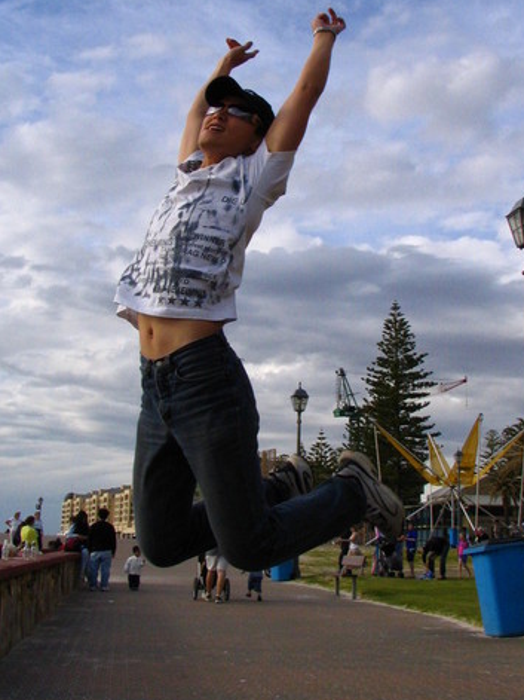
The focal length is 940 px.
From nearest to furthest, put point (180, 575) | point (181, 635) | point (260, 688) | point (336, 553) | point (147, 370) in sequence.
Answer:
point (147, 370)
point (260, 688)
point (181, 635)
point (180, 575)
point (336, 553)

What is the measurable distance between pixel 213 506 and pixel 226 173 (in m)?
1.35

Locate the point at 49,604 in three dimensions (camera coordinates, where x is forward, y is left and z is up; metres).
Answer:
(14.80, 3.29, -3.92)

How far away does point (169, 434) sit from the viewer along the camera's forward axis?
11.8 feet

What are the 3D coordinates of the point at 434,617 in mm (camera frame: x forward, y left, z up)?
(15065, -2726, -4222)

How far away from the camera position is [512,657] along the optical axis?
982cm

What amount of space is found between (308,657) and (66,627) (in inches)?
176

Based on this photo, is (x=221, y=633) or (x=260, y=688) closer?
(x=260, y=688)

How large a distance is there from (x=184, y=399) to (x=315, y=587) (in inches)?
859

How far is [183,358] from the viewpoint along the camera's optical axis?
3.50 meters

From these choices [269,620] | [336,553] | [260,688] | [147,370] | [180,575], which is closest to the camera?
[147,370]

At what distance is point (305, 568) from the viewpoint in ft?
109

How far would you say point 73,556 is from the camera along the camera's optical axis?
20257mm

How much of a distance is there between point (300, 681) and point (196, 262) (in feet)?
18.7

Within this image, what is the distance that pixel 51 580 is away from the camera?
600 inches

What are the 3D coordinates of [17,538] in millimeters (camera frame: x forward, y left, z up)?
(22818, 5857, -4501)

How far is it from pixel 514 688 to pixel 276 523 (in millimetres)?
5105

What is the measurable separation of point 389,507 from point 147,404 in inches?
46.8

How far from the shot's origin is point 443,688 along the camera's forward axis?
7.93m

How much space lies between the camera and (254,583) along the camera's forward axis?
1897cm

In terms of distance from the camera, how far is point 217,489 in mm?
3431

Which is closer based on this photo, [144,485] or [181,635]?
[144,485]

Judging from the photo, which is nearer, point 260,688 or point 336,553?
point 260,688
